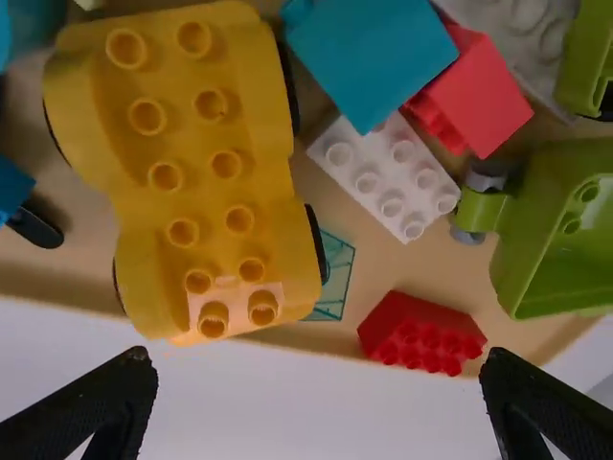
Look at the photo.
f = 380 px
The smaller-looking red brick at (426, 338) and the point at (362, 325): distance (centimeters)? It comes to 3.3 centimeters.
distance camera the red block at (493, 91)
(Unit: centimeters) 10.4 centimeters from the camera.
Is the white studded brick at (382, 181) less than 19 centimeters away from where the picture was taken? Yes
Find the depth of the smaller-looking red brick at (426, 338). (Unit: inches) It's about 7.4 inches away.
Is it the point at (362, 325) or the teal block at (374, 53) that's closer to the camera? the teal block at (374, 53)
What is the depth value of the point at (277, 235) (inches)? 4.3 inches.
